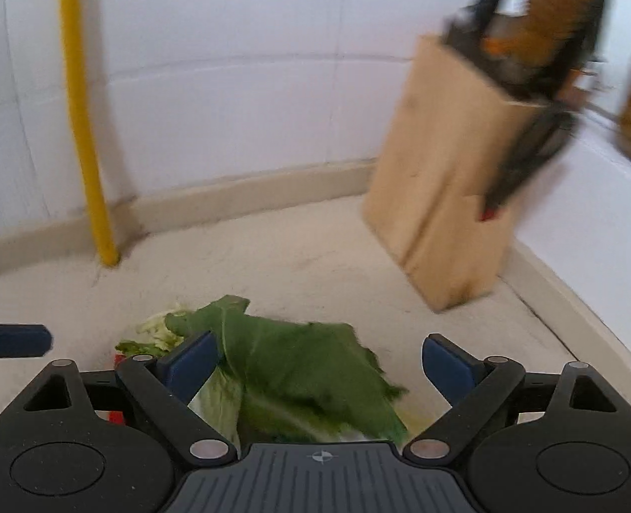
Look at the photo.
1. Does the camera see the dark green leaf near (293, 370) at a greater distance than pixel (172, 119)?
no
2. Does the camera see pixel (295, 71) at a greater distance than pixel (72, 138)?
yes
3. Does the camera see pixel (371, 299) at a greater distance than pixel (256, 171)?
no
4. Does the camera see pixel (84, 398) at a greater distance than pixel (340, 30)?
no
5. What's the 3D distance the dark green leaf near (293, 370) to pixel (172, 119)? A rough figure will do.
27 centimeters
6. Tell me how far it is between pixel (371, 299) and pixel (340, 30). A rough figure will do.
27 centimeters
